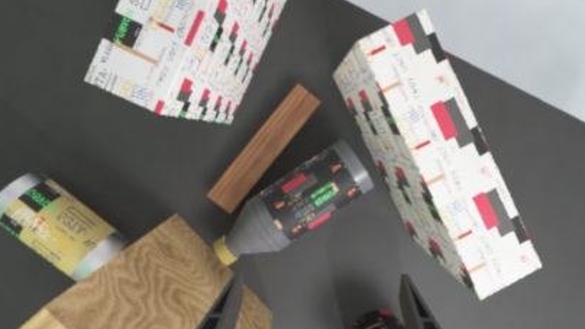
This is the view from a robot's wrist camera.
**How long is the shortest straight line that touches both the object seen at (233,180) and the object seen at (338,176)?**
approx. 0.8 centimetres

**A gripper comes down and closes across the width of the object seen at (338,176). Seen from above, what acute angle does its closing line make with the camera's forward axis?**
approx. 34°

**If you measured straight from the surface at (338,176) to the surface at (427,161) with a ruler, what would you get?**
approx. 12.8 centimetres

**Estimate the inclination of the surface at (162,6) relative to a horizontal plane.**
approx. 0°

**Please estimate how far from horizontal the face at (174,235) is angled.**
approx. 90°

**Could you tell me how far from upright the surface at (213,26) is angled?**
approx. 0°

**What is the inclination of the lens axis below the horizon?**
approx. 85°

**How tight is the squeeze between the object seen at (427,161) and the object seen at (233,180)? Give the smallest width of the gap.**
approx. 2.9 centimetres

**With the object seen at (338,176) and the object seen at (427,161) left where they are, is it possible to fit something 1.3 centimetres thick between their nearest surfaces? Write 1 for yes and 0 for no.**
1

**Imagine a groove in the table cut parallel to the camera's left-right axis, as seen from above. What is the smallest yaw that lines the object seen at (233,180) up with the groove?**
approx. 51°

